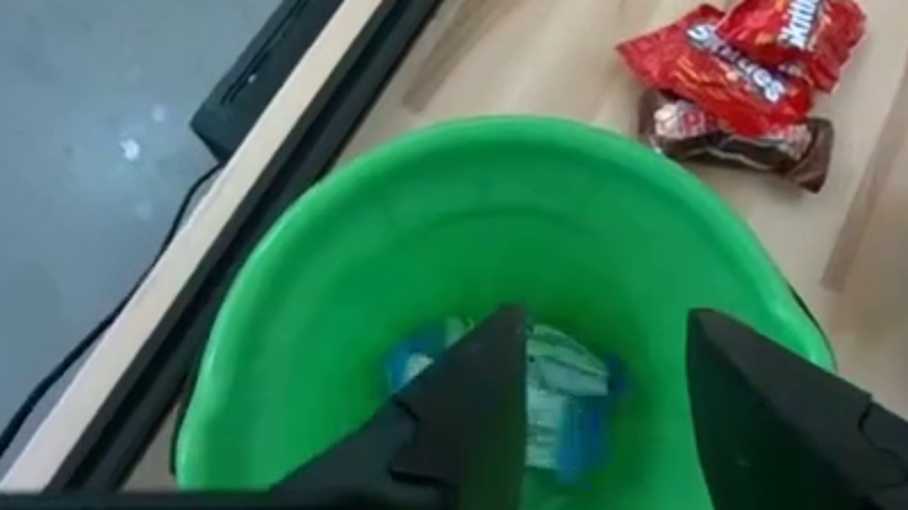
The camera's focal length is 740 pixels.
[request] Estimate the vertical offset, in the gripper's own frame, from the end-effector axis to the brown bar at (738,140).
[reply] The up/down move of the end effector in its own frame that lines it up with the brown bar at (738,140) is 1.2 in down.
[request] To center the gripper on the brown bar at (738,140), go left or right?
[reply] The brown bar at (738,140) is positioned to the gripper's right.
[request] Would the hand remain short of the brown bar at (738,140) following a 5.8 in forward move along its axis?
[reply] Yep
